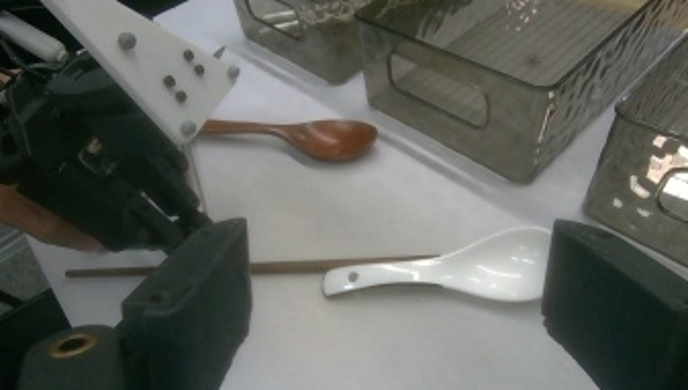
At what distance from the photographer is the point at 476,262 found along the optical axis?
0.243m

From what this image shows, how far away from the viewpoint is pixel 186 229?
0.835 feet

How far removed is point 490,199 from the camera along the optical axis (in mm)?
285

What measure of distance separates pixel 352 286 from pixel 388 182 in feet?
0.284

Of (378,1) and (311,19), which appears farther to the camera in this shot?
(311,19)

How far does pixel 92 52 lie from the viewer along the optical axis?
0.164 meters

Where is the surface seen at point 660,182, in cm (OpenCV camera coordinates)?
(15.8, -0.6, 21.6)

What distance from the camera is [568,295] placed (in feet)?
0.289

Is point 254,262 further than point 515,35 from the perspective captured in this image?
No

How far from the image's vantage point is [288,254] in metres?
0.278

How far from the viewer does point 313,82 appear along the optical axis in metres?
0.400

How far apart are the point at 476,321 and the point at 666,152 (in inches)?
4.82

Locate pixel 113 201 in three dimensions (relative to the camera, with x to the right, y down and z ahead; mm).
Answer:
(-106, 3, 205)

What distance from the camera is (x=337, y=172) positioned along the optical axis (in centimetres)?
32.1

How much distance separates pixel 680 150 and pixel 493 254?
10.0cm

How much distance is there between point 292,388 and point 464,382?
8.6 cm

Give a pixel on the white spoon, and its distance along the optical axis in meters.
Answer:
(454, 268), 0.243 meters

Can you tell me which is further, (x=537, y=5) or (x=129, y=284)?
(x=537, y=5)
